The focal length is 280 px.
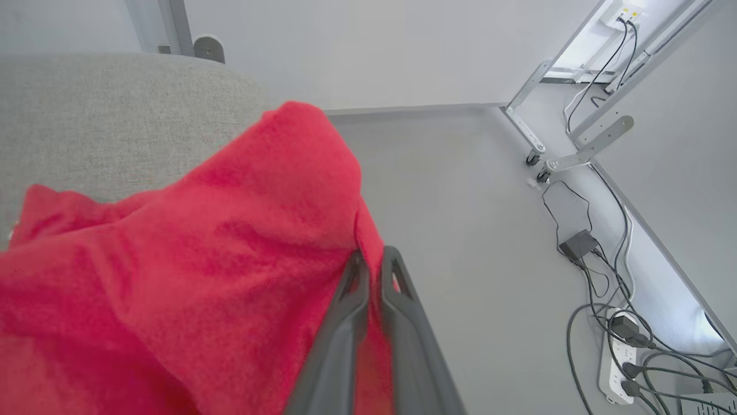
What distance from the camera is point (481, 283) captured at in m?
0.543

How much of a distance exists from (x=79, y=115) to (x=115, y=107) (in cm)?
2.7

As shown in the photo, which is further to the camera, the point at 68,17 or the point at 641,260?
the point at 641,260

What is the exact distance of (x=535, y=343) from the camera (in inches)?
19.86

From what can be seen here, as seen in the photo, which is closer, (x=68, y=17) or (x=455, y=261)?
(x=68, y=17)

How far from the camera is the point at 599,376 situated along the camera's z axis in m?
0.492

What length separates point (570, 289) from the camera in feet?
1.930

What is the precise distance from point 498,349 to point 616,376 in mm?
234

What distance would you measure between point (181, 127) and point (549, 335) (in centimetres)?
64.7

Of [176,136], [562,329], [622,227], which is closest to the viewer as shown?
[176,136]

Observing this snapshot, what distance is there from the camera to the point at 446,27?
0.588 meters

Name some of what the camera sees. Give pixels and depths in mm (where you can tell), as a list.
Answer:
- garment [190, 259]
- power strip [619, 346]: 529 mm

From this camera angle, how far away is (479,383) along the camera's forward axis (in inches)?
18.02

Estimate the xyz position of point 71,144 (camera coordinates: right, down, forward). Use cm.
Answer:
(-22.9, -4.7, 21.0)

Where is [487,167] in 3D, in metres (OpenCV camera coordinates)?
(0.310, -0.100, 0.734)

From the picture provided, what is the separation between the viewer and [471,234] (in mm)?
602

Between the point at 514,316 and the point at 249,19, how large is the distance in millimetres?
681

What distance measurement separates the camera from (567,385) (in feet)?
1.597
